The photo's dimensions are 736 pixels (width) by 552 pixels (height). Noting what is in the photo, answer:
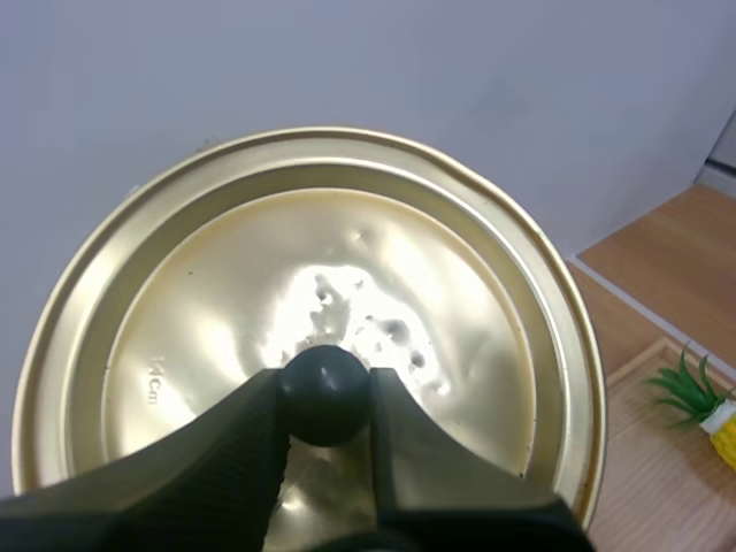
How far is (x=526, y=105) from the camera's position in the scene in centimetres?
35.1

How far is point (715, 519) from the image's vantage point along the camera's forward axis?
368mm

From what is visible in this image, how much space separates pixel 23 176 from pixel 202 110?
84 mm

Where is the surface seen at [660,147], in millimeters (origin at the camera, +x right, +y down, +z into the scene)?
(340, -152, 530)

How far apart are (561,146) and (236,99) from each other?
0.308 meters

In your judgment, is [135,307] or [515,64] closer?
[135,307]

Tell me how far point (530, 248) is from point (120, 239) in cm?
14.1

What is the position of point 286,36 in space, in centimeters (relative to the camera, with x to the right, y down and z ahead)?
(-4.4, -11.8, 22.0)

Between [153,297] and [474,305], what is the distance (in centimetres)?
11.2

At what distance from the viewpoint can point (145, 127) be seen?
0.696 ft

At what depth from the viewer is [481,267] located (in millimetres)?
163

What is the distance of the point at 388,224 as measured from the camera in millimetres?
165

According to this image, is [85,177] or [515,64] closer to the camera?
[85,177]

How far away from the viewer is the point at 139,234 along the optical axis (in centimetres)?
14.9

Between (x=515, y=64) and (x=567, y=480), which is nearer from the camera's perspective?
(x=567, y=480)

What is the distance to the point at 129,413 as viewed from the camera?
5.65 inches

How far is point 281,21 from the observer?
0.703 feet

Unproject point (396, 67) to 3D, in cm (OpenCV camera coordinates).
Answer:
(1.2, -12.4, 26.6)

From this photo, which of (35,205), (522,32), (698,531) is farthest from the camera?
(698,531)

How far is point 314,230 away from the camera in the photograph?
16.2cm

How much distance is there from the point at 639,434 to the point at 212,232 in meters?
0.438

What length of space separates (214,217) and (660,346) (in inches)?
18.87

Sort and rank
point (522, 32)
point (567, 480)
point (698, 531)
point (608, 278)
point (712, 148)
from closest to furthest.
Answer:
point (567, 480)
point (522, 32)
point (698, 531)
point (608, 278)
point (712, 148)
